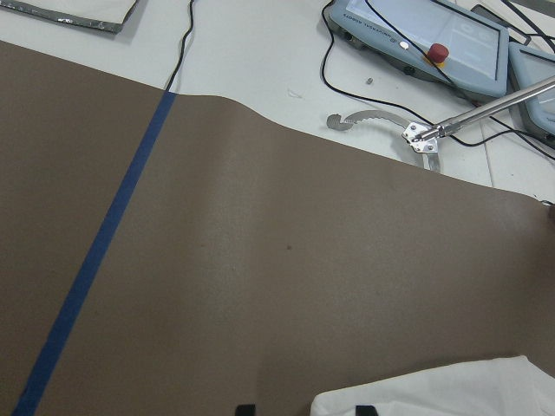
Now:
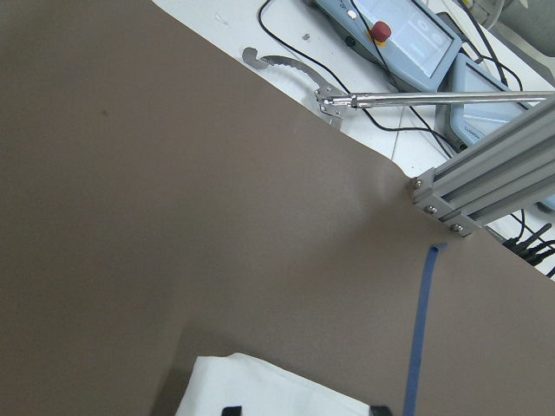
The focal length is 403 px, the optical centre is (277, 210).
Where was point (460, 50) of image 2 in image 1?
[510, 39]
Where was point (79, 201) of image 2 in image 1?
[308, 341]
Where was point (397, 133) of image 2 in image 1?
[485, 146]
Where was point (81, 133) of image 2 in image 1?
[281, 274]
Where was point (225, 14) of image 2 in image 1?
[295, 88]
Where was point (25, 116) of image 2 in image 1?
[235, 276]
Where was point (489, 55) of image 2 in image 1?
[533, 31]
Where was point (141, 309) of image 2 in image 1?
out of view
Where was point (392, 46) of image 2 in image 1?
[450, 62]
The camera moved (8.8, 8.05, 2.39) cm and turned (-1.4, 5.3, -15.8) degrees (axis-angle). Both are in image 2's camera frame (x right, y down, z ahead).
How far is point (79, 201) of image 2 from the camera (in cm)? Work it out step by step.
Match in image 1: (308, 341)
Lens distortion: small
With the camera's turn undone = (308, 341) rotated by (1.4, -5.3, 15.8) degrees = (236, 329)
Shift in x = 236 - 79 = 157 px
Pixels from centre = 236 - 277 = -41 px
Depth = (focal length × move right - pixels from centre × move ahead) / shift = (403 × 8.8 - (-41) × 2.39) / 157 = (3546.4 - (-97.99)) / 157 = 3644.39 / 157 = 23.2 cm
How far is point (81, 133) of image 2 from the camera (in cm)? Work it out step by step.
Match in image 1: (281, 274)
Lens distortion: small
With the camera's turn undone = (281, 274) rotated by (1.4, -5.3, 15.8) degrees = (228, 258)
Shift in x = 228 - 81 = 147 px
Pixels from centre = 228 - 277 = -49 px
Depth = (focal length × move right - pixels from centre × move ahead) / shift = (403 × 8.8 - (-49) × 2.39) / 147 = (3546.4 - (-117.11)) / 147 = 3663.51 / 147 = 24.9 cm
